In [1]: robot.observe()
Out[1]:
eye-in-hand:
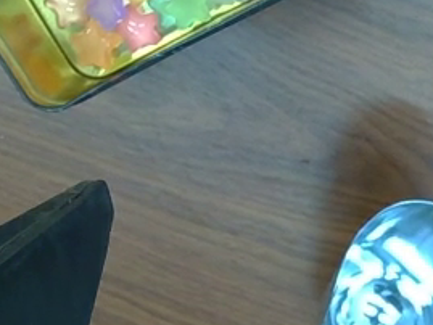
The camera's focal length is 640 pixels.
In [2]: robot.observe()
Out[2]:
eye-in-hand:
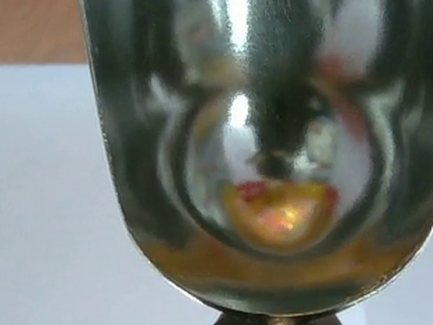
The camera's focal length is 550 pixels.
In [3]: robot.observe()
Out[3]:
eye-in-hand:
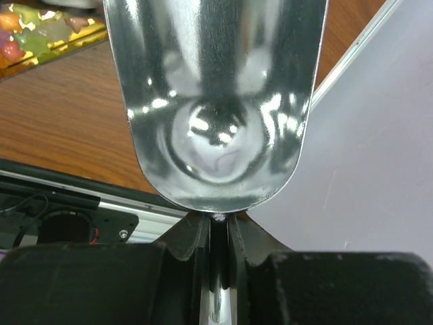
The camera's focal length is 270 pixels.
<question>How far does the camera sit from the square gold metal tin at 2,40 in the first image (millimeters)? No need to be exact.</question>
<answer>252 mm.</answer>
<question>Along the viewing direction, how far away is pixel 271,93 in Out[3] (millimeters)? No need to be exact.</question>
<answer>84 mm.</answer>
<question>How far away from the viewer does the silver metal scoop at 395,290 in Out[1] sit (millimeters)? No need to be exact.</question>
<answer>258 mm.</answer>
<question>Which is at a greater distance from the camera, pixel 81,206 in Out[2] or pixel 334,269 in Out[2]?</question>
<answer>Pixel 81,206 in Out[2].</answer>
